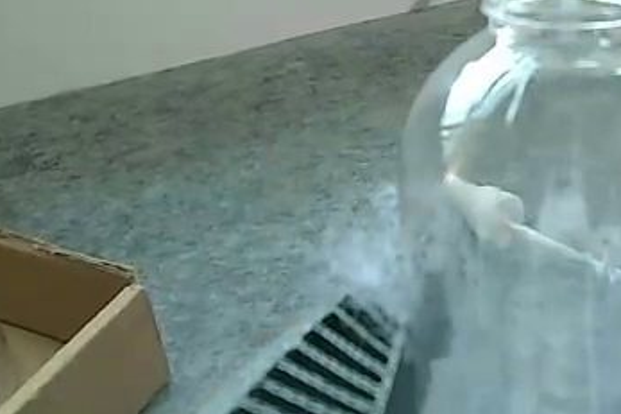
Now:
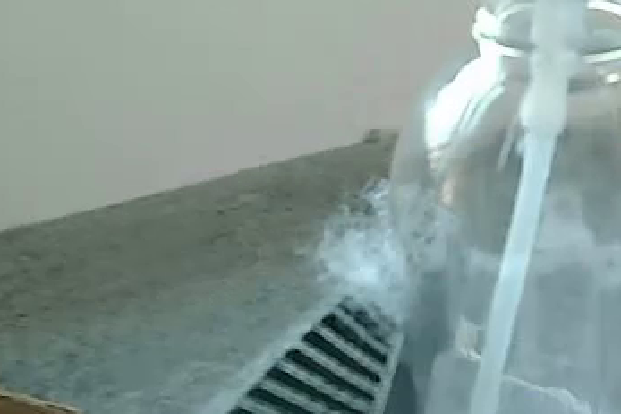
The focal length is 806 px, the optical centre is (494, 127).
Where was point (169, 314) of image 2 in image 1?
[219, 178]
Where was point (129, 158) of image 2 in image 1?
[175, 24]
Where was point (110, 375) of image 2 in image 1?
[164, 235]
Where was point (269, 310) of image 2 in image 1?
[318, 177]
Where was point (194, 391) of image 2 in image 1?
[246, 253]
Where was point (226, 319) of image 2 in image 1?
[275, 185]
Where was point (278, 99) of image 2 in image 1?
out of view
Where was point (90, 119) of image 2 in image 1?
out of view
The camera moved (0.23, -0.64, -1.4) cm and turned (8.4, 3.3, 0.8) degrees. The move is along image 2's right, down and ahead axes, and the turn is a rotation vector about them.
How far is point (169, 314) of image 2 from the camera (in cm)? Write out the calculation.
Same point in image 1: (219, 178)
Lens distortion: small
With the camera's turn undone = (219, 178) rotated by (-8.4, -3.3, -0.8) degrees = (161, 306)
Disparity in x = 161 - 169 = -8 px, too small to triangulate
Depth by eye ≈ 35.4 cm
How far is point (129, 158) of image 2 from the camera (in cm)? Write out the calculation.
Same point in image 1: (175, 24)
Lens distortion: small
With the camera's turn undone = (175, 24) rotated by (-8.4, -3.3, -0.8) degrees = (122, 147)
Disparity in y = 147 - 158 = -11 px
Pixels from centre = 147 - 127 = 20 px
Depth = (focal length * move down - pixels from centre * move ahead) / disparity = (806 * (-0.64) - 20 * (-1.4)) / (-11) = (-515.84 - (-28)) / (-11) = -487.84 / (-11) = 44.3 cm
